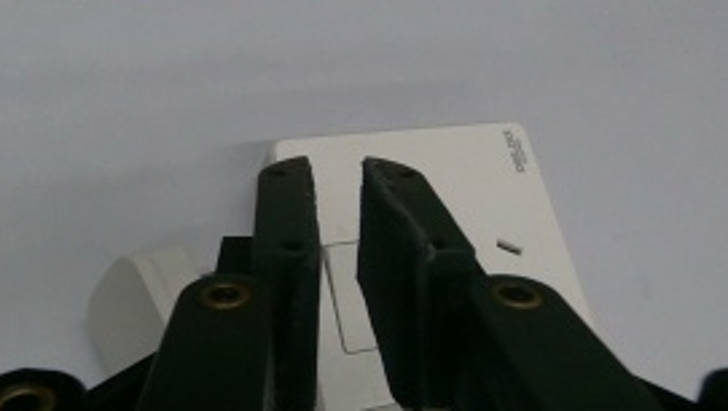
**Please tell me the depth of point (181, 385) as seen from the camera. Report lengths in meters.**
0.060

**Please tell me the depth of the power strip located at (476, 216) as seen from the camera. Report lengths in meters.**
0.177

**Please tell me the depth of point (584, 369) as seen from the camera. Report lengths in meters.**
0.066

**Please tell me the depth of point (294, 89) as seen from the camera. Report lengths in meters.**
0.202

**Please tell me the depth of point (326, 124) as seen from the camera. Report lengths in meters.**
0.201

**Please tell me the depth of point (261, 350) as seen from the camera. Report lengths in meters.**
0.065

